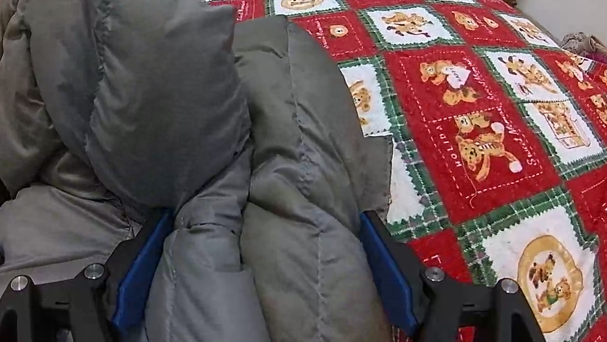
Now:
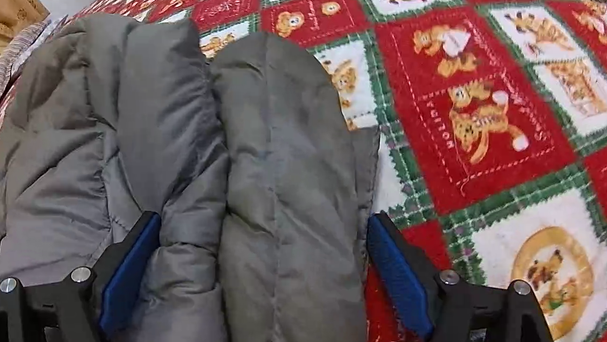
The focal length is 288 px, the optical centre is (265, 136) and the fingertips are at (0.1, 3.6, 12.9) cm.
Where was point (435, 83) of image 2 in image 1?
[442, 110]
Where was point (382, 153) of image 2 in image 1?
[399, 168]
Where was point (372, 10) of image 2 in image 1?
[379, 38]
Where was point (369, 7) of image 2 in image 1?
[376, 35]
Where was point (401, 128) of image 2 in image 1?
[415, 147]
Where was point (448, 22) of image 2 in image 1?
[450, 58]
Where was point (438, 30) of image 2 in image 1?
[441, 64]
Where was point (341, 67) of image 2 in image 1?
[354, 86]
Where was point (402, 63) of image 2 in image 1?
[412, 89]
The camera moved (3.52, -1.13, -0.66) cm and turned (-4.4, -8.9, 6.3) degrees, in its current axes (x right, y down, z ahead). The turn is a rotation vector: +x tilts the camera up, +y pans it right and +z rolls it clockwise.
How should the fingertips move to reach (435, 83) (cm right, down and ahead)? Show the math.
In image 1: (442, 110)
Lens distortion: too large to triangulate
Depth by eye ≈ 14.5 cm
Right of the camera ≈ 10.0 cm
Down from the camera ≈ -3.1 cm
Offset = (right, down, depth) − fingertips = (10.0, -3.1, 14.5) − (0.1, 3.6, 12.9) = (9.9, -6.7, 1.6) cm
Would closing now pinch that exact spot? no
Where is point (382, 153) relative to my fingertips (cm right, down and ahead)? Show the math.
In image 1: (399, 168)
Lens distortion: too large to triangulate
Depth by eye ≈ 13.5 cm
Right of the camera ≈ 5.9 cm
Down from the camera ≈ 0.8 cm
Offset = (right, down, depth) − fingertips = (5.9, 0.8, 13.5) − (0.1, 3.6, 12.9) = (5.8, -2.8, 0.6) cm
Would closing now pinch that exact spot? no
